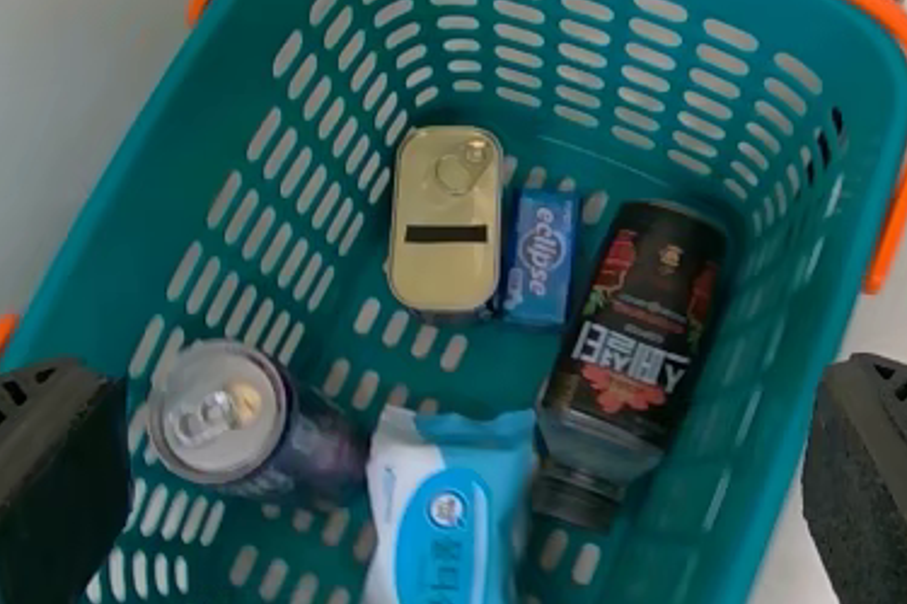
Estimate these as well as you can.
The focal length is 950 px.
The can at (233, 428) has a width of 4.8 centimeters.
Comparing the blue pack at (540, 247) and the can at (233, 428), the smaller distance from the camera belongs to the can.
